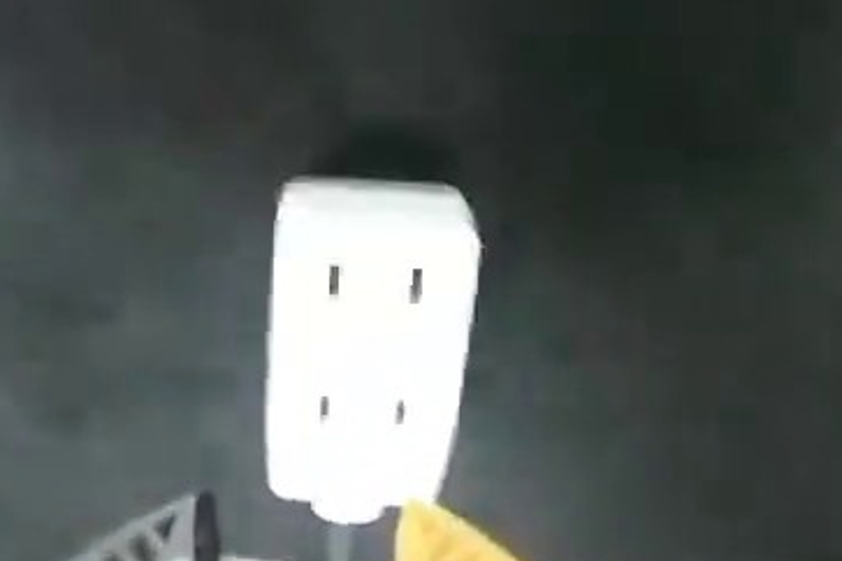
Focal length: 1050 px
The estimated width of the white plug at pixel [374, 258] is 1.2 in.
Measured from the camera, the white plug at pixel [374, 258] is 6.0 in away.
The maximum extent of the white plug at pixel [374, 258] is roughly 2.1 in.
